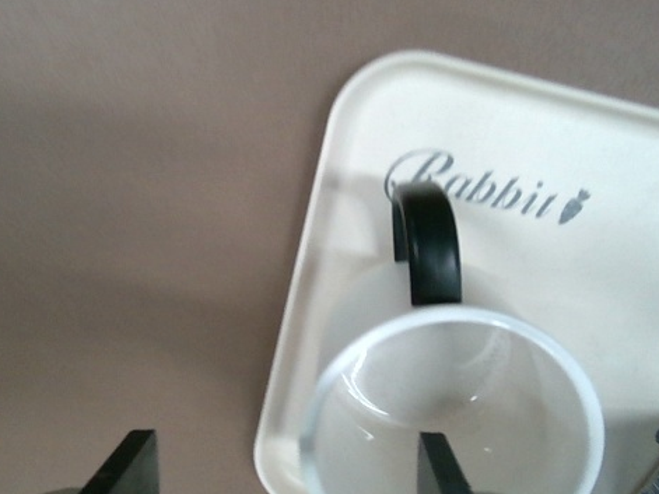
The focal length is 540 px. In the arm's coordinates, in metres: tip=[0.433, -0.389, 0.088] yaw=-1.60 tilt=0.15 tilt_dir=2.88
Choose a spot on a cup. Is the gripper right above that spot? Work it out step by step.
Cup: pixel (414, 363)
Spot straight below the gripper: (305, 353)
Gap right in the picture: about 0.051 m
Gap up in the picture: about -0.005 m
Picture right, in the arm's axes = (cos(yaw), sin(yaw)) = (cos(-1.60), sin(-1.60)) = (-0.029, -1.000)
Picture up, in the arm's axes = (-sin(yaw), cos(yaw)) = (1.000, -0.029)
Move = gap right * picture right + gap up * picture up = 0.051 * (-0.029, -1.000) + (-0.005) * (1.000, -0.029) = (-0.006, -0.051) m
New position = tip + move = (0.433, -0.389) + (-0.006, -0.051) = (0.427, -0.440) m
Length of the move = sqrt((-0.006)^2 + (-0.051)^2) = 0.051 m
Lined up (within 0.02 m)? 0.051 >= 0.02, so no
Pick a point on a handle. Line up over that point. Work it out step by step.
Handle: pixel (426, 241)
Spot straight below the gripper: (305, 353)
Gap right in the picture: about 0.042 m
Gap up in the picture: about 0.067 m
Picture right, in the arm's axes = (cos(yaw), sin(yaw)) = (cos(-1.60), sin(-1.60)) = (-0.029, -1.000)
Picture up, in the arm's axes = (-sin(yaw), cos(yaw)) = (1.000, -0.029)
Move = gap right * picture right + gap up * picture up = 0.042 * (-0.029, -1.000) + 0.067 * (1.000, -0.029) = (0.066, -0.044) m
New position = tip + move = (0.433, -0.389) + (0.066, -0.044) = (0.499, -0.433) m
Length of the move = sqrt(0.066^2 + (-0.044)^2) = 0.079 m
Already lined up (within 0.02 m)? 0.079 >= 0.02, so no
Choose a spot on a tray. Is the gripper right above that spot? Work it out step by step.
Tray: pixel (610, 216)
Spot straight below the gripper: (305, 353)
Gap right in the picture: about 0.133 m
Gap up in the picture: about 0.064 m
Picture right, in the arm's axes = (cos(yaw), sin(yaw)) = (cos(-1.60), sin(-1.60)) = (-0.029, -1.000)
Picture up, in the arm's axes = (-sin(yaw), cos(yaw)) = (1.000, -0.029)
Move = gap right * picture right + gap up * picture up = 0.133 * (-0.029, -1.000) + 0.064 * (1.000, -0.029) = (0.060, -0.135) m
New position = tip + move = (0.433, -0.389) + (0.060, -0.135) = (0.493, -0.524) m
Length of the move = sqrt(0.060^2 + (-0.135)^2) = 0.148 m
Lined up (within 0.02 m)? 0.148 >= 0.02, so no
